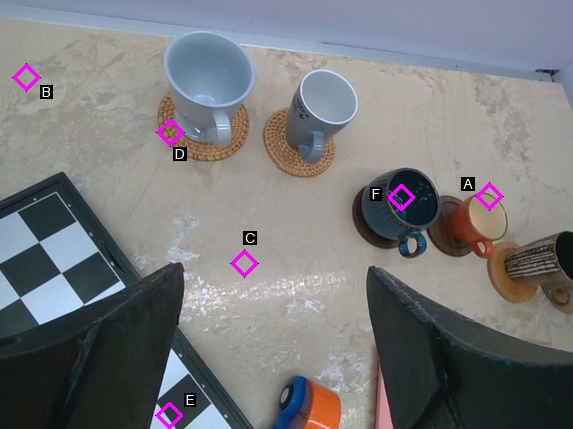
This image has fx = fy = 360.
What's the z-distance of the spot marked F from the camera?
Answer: Its depth is about 0.466 meters.
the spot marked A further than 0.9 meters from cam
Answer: No.
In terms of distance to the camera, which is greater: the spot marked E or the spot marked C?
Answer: The spot marked C is more distant.
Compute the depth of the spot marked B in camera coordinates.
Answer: Roughly 0.389 meters.
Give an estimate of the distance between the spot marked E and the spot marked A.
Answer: About 0.449 meters apart.
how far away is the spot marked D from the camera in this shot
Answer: That's 0.415 meters.
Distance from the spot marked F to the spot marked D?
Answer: ~0.296 meters
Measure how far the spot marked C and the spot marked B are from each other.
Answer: Just about 0.310 meters.
